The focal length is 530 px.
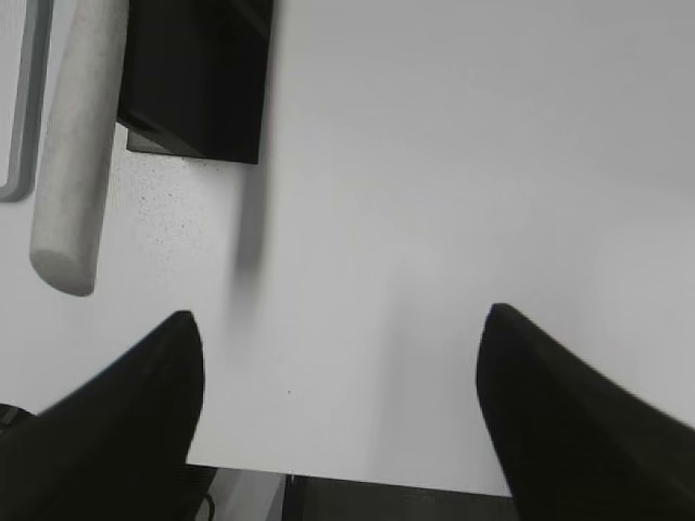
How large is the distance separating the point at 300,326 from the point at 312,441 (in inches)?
2.76

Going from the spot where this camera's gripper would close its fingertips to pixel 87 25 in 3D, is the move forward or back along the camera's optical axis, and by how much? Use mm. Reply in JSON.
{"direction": "forward", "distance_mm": 67}

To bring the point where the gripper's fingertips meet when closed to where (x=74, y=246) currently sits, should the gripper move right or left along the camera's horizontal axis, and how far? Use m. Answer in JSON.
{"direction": "left", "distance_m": 0.091}

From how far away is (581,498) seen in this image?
76 millimetres

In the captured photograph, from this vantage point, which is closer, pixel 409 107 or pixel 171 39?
pixel 171 39

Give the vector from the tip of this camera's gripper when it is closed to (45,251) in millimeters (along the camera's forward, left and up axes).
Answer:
(56, 99, 22)

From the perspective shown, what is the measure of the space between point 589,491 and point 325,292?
25.7 cm

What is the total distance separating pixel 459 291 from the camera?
1.077 ft

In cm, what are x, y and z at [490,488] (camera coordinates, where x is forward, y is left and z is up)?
(32.6, -8.5, -15.1)

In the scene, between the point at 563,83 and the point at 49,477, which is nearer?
the point at 49,477

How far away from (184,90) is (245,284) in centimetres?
12.0

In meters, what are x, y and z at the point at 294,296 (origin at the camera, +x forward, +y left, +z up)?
(0.326, 0.034, -0.034)

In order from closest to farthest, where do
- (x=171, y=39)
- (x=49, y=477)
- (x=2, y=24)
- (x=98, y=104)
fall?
1. (x=49, y=477)
2. (x=98, y=104)
3. (x=171, y=39)
4. (x=2, y=24)

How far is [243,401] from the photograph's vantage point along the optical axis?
12.78 inches

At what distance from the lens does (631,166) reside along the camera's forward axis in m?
0.332

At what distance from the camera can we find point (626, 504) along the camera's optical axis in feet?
0.211

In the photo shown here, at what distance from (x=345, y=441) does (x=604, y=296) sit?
182 millimetres

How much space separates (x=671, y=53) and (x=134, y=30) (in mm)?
312

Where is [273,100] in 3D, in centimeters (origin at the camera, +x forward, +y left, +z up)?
(32.8, 4.7, 8.6)

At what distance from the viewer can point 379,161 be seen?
1.077ft

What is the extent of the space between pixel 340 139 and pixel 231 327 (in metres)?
0.133

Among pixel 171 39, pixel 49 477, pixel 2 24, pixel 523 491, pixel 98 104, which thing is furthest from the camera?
pixel 2 24

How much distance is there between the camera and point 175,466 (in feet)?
0.338

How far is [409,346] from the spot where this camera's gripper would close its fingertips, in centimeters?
21.3

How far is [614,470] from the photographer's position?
6.7 cm

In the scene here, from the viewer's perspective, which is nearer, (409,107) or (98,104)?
(98,104)

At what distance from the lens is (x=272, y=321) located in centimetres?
32.6
